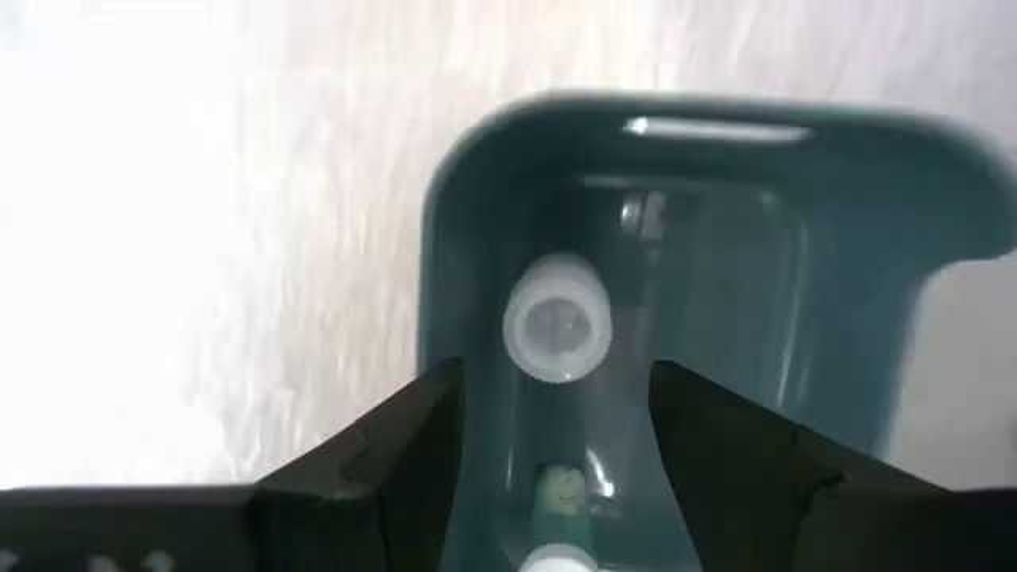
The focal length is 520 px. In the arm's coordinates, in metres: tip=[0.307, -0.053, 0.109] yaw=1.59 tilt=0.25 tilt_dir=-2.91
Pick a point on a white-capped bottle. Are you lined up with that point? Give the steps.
White-capped bottle: pixel (558, 320)
Spot straight below the gripper: (555, 338)
Offset right in the picture: about 0.001 m
Offset up in the picture: about 0.005 m
Picture right, in the arm's axes = (cos(yaw), sin(yaw)) = (cos(1.59), sin(1.59)) = (-0.019, 1.000)
Picture up, in the arm's axes = (-sin(yaw), cos(yaw)) = (-1.000, -0.019)
Move = offset right * picture right + offset up * picture up = 0.001 * (-0.019, 1.000) + 0.005 * (-1.000, -0.019) = (-0.005, 0.001) m
Goal = tip + move = (0.307, -0.053) + (-0.005, 0.001) = (0.302, -0.052) m
Length of the move = sqrt((-0.005)^2 + 0.001^2) = 0.005 m
Lined up (within 0.02 m)? 0.005 < 0.02, so yes
